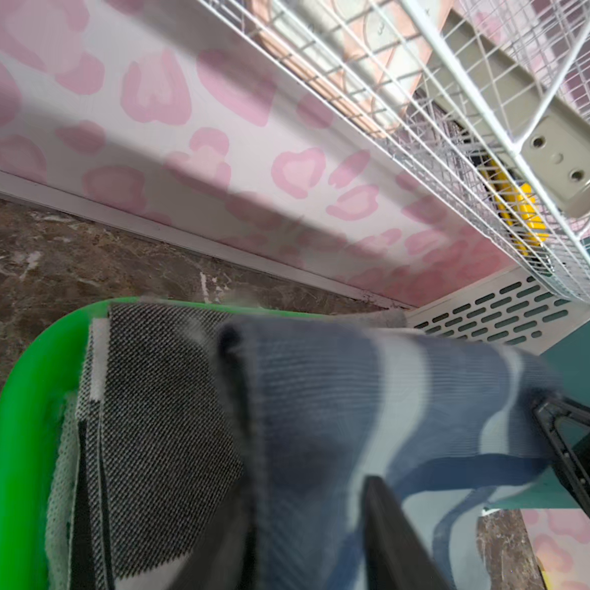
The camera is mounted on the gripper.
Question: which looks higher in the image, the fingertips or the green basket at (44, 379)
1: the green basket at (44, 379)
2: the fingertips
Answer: 1

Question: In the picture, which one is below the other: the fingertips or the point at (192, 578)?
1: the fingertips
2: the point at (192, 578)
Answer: 2

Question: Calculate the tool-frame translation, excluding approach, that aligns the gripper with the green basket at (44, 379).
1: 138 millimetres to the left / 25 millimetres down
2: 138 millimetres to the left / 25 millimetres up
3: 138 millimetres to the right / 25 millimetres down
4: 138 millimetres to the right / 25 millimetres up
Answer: 1

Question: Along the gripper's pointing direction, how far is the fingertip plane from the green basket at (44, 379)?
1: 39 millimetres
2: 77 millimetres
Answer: 2

